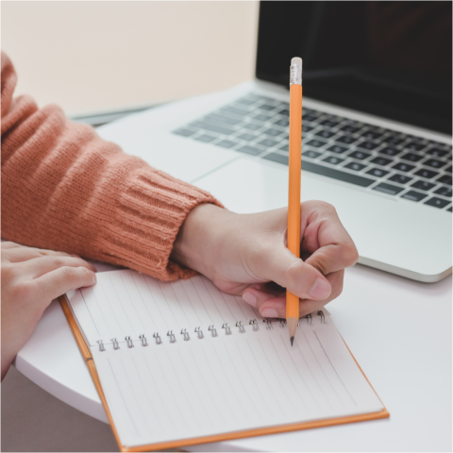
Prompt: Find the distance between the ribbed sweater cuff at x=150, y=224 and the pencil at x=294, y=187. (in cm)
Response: Roughly 11.2 cm in a straight line.

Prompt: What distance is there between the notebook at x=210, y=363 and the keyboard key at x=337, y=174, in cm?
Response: Around 26.7 cm, point to point.

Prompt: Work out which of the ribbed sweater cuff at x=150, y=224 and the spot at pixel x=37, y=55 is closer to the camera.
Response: Going with the ribbed sweater cuff at x=150, y=224.

